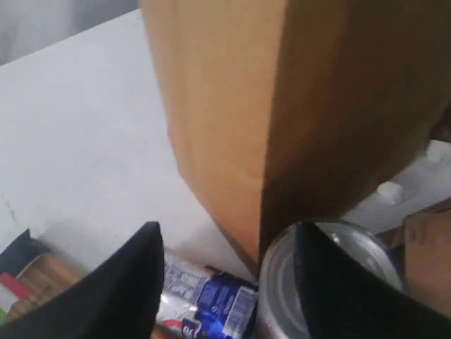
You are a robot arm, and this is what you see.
<question>Along the approach direction, how far is the canister lid at column 280, row 316 past the fingertips? Report lengths in centimeters.</question>
<answer>about 3.1 centimetres</answer>
<question>left or right for the canister lid at column 280, row 316</question>
<answer>right</answer>
<question>From the fingertips, how far forward (along the gripper axis) is the blue spaghetti packet at column 207, row 303? Report lengths in centimeters.</question>
<answer>about 9.2 centimetres</answer>
